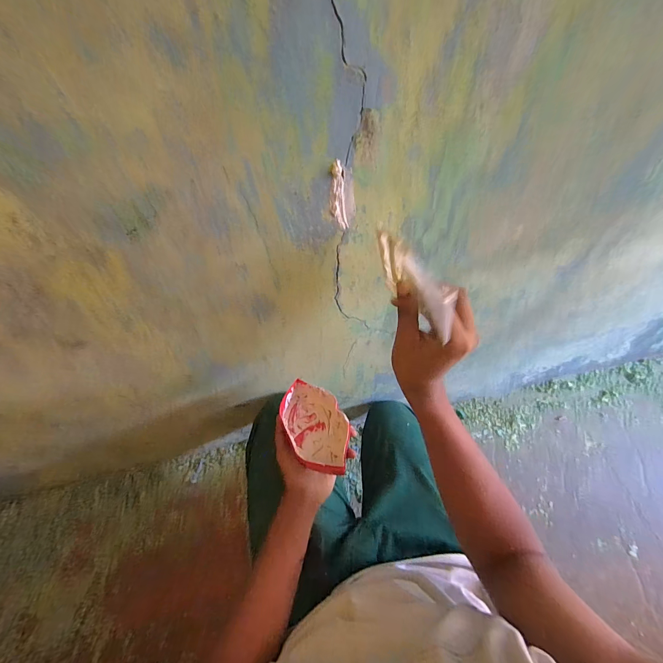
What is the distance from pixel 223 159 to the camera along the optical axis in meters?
0.26

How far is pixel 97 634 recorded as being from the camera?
25.65 inches

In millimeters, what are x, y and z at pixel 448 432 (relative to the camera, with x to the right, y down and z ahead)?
(130, 113, 371)

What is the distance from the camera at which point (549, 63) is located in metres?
0.26

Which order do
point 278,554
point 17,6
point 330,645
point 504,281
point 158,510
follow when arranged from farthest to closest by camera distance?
point 158,510, point 504,281, point 278,554, point 330,645, point 17,6

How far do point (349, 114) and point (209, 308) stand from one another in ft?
0.82

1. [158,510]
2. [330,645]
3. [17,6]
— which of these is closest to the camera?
[17,6]

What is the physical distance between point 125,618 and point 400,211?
909 mm

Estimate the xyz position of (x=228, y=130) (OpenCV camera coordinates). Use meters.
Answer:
(-0.075, -0.147, 0.244)

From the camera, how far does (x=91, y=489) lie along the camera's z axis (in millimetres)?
754

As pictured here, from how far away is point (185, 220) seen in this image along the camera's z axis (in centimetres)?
29.5

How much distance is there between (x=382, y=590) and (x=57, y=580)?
736 mm

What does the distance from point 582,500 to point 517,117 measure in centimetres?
91.8

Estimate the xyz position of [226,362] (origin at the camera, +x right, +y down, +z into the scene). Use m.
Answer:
(-0.159, 0.047, 0.503)

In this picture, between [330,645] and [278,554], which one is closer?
[330,645]

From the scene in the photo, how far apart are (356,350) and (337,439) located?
0.15 m

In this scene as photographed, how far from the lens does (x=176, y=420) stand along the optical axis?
0.64 meters

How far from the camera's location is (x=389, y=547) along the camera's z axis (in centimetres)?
49.1

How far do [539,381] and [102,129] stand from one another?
42.82 inches

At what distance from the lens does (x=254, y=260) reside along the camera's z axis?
0.35 m

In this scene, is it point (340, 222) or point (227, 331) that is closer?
point (340, 222)

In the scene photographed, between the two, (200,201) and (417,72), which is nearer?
(417,72)

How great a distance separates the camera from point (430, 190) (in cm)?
33.2
